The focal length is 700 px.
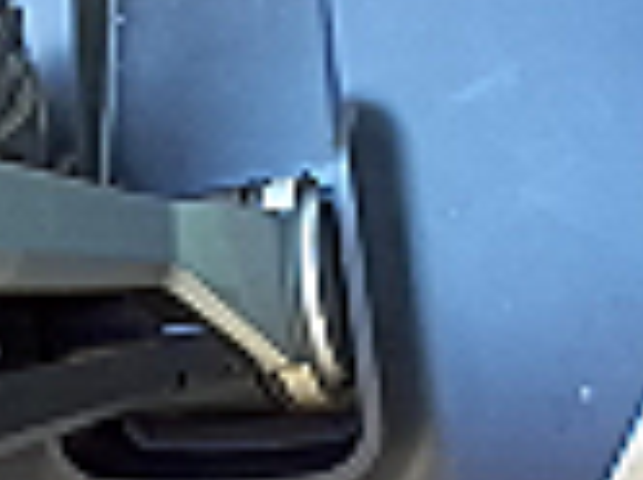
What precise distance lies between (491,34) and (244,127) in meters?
0.168

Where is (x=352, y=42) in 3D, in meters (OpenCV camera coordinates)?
(0.018, -0.120, 0.433)

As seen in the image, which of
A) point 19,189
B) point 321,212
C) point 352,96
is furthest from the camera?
point 352,96

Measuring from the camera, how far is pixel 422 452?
0.377m

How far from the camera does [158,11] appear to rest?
52.3cm

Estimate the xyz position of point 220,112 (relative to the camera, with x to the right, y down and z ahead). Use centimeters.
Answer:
(-7.0, -8.9, 48.8)

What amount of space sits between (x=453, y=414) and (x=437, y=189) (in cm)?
12.5

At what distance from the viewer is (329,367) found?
339mm

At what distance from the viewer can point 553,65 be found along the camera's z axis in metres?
0.404

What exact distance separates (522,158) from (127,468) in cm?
29.2

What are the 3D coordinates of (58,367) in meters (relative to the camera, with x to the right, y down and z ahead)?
(-0.078, 0.038, 0.201)

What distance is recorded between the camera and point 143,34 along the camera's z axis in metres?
0.523

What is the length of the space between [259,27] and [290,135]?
0.289ft

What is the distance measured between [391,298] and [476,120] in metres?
0.112

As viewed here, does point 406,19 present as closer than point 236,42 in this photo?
Yes

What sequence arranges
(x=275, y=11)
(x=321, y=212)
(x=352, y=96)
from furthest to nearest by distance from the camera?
(x=275, y=11) > (x=352, y=96) > (x=321, y=212)

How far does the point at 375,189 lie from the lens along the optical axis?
40.9 centimetres

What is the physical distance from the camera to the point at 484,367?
379mm

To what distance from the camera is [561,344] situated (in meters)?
0.373

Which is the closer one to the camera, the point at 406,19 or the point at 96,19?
the point at 406,19

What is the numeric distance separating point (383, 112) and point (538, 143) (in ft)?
0.291

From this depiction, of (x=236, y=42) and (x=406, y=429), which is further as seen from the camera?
(x=236, y=42)

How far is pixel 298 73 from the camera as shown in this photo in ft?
1.541
